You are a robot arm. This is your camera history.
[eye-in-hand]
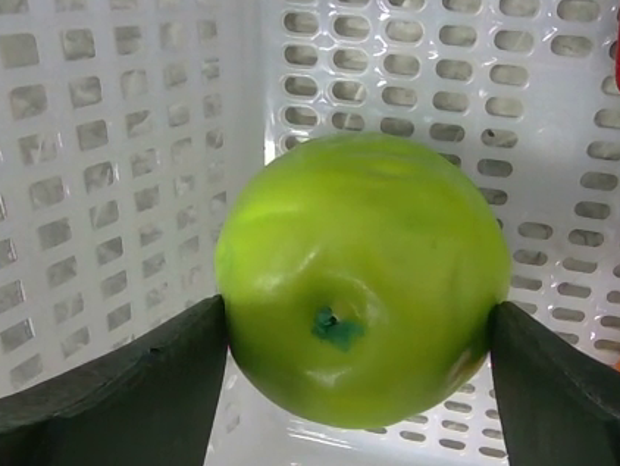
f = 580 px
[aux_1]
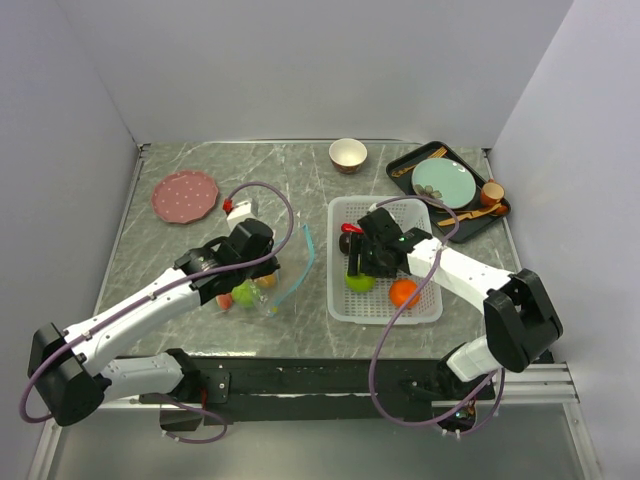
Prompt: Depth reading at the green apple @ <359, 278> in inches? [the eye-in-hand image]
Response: It's about 4.9 inches away.

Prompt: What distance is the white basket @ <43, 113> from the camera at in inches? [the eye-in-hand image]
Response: 5.2 inches or so.

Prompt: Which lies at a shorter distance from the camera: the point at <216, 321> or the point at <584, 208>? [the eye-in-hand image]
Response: the point at <216, 321>

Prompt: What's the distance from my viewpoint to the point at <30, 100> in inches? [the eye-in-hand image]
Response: Its depth is about 5.1 inches.

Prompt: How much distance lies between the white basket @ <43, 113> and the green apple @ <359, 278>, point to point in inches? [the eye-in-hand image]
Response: I get 3.1 inches.

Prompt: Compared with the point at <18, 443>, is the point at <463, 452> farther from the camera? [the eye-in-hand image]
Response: yep

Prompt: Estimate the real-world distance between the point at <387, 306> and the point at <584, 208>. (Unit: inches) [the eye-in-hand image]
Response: Close to 3.3 inches.

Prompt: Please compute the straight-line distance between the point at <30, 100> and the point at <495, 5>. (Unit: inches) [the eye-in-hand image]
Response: ~4.7 inches

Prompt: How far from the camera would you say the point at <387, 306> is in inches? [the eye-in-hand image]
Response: Roughly 4.8 inches from the viewpoint.

